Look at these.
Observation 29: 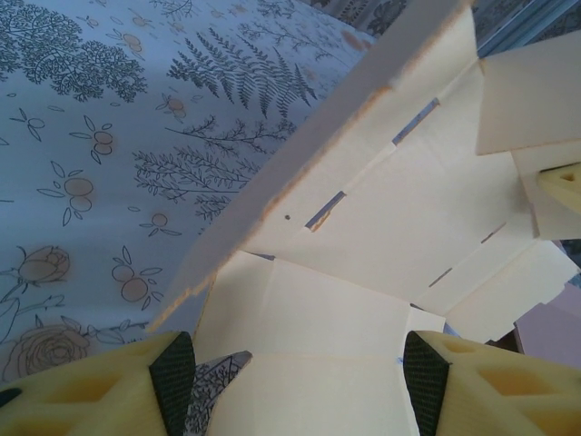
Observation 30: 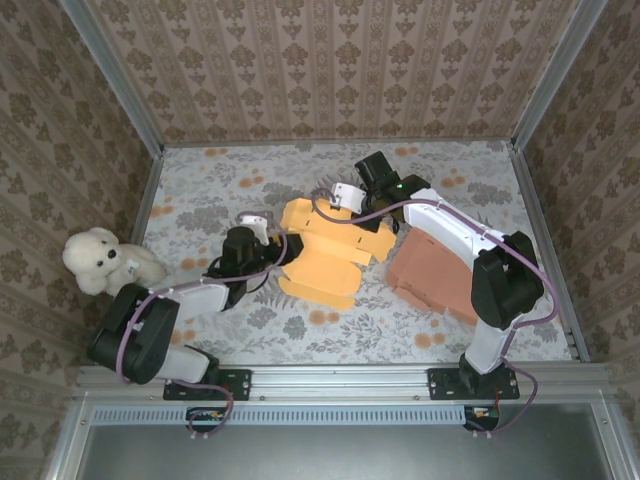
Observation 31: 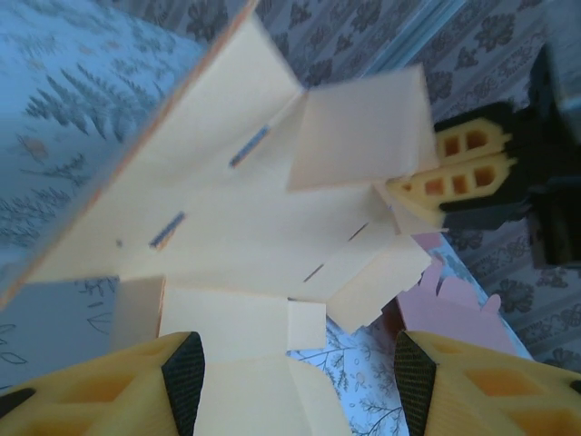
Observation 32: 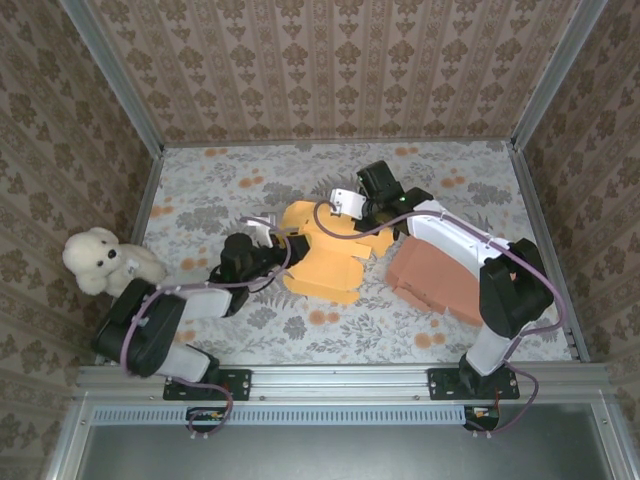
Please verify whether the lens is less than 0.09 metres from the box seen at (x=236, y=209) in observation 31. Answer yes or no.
no
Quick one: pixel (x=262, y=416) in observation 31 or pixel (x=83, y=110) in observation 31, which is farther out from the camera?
Farther: pixel (x=83, y=110) in observation 31
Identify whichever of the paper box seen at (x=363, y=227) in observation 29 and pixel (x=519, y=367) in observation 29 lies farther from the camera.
That's the paper box seen at (x=363, y=227) in observation 29.
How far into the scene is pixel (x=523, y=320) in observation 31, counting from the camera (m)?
Somewhere near 0.646 metres.
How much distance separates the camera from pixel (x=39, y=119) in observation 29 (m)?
It's 0.187 metres away.
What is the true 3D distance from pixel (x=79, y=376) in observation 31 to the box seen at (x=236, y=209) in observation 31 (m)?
Looks like 0.089 metres.
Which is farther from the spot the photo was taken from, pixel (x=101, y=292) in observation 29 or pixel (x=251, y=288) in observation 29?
The more distant is pixel (x=101, y=292) in observation 29.
